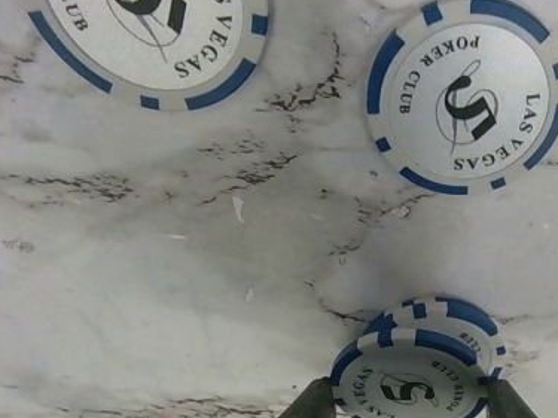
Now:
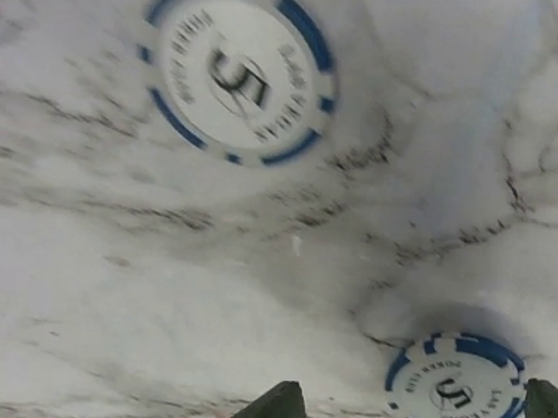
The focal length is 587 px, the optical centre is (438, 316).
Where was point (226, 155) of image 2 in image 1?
[141, 99]
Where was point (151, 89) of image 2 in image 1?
[31, 15]
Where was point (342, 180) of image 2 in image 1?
[287, 123]
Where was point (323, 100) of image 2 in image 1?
[255, 19]
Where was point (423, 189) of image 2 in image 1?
[383, 128]
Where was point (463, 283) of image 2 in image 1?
[435, 239]
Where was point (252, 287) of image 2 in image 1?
[189, 265]
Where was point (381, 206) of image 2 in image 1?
[335, 152]
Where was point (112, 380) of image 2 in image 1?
[32, 391]
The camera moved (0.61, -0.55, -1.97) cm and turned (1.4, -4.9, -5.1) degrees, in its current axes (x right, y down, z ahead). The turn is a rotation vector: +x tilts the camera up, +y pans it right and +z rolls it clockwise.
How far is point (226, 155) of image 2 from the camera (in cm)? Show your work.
In image 1: (141, 99)
Lens distortion: small
Without the rotation = (141, 99) rotated by (-1.4, 4.9, 5.1) degrees = (222, 101)
Shift in y = 101 - 155 = -54 px
Pixels from centre = 101 - 316 = -215 px
Depth = (focal length * move down - pixels from centre * move ahead) / shift = (587 * (-0.55) - (-215) * (-1.97)) / (-54) = (-322.85 - 423.55) / (-54) = -746.4 / (-54) = 13.8 cm
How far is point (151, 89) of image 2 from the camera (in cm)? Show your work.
In image 1: (31, 15)
Lens distortion: too large to triangulate
Depth: about 12.6 cm
